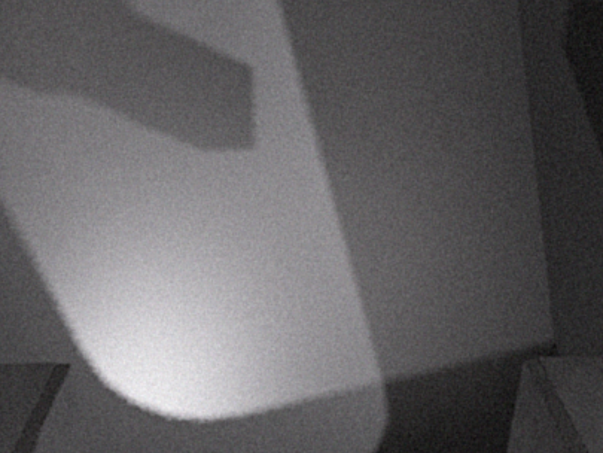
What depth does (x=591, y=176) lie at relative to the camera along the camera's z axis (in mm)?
119

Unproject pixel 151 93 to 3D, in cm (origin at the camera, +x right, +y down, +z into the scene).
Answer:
(-3.2, -2.8, 14.1)

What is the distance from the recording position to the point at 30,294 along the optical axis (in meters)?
0.163

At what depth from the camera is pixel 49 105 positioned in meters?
0.141

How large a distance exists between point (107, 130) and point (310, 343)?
0.074m

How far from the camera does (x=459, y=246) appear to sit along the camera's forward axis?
16.2 centimetres

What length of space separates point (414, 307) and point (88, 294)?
8.2 centimetres

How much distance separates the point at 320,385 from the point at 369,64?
0.088m

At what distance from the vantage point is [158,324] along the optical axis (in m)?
0.169

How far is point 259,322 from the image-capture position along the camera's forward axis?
6.69 inches

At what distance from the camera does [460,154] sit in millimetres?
151

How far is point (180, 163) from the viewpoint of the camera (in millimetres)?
149

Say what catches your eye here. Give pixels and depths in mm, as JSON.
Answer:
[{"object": "bin", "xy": [300, 197], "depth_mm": 154}]

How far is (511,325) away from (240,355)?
7.2cm

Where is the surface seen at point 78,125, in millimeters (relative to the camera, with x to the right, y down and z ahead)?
(-48, -22, 144)
